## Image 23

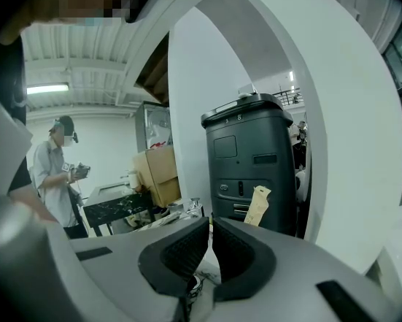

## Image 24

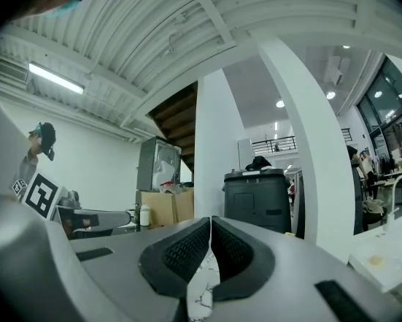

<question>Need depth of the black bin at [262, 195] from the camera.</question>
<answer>0.72 m</answer>
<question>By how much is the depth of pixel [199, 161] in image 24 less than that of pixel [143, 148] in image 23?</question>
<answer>0.52 m</answer>
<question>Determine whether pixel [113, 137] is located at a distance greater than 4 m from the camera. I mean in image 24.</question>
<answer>no</answer>
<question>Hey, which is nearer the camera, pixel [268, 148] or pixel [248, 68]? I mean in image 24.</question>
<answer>pixel [248, 68]</answer>
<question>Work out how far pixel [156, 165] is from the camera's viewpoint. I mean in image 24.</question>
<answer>1.56 m</answer>
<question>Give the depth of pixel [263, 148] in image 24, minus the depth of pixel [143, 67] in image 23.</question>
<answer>4.15 m</answer>
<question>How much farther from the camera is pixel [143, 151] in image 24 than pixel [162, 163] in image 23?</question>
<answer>0.94 m</answer>
